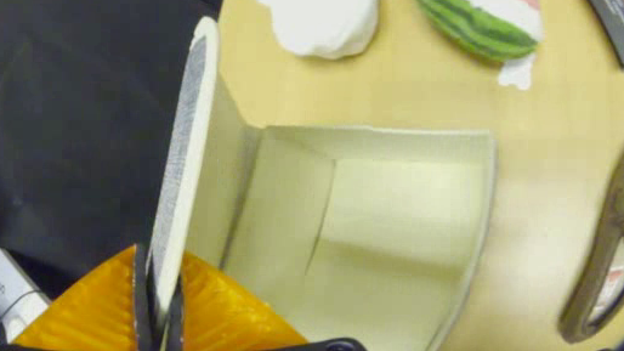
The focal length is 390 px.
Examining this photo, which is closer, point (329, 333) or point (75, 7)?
point (329, 333)

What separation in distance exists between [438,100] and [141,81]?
763 mm

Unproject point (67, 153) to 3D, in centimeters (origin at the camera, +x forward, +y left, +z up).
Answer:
(83.0, 59.3, 3.9)

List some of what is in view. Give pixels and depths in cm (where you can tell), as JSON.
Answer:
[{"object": "box lid", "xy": [186, 157]}, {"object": "table", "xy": [475, 84], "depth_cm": 42.2}]

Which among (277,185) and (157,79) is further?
(157,79)

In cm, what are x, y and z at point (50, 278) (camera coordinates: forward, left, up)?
(94.5, 71.3, -40.7)

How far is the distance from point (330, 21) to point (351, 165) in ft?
0.633

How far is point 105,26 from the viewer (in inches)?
29.68

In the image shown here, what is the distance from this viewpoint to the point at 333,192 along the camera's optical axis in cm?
46.7

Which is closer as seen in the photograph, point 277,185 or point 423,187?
point 277,185

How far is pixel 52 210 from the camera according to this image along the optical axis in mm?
865

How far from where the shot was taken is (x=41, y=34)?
2.117ft

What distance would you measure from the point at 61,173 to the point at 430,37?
888 mm

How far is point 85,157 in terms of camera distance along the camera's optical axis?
87.4cm

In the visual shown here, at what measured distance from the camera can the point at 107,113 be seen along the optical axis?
34.05 inches

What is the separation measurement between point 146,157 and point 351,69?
728mm

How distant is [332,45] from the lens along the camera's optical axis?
44.7 cm

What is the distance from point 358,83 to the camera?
495 millimetres
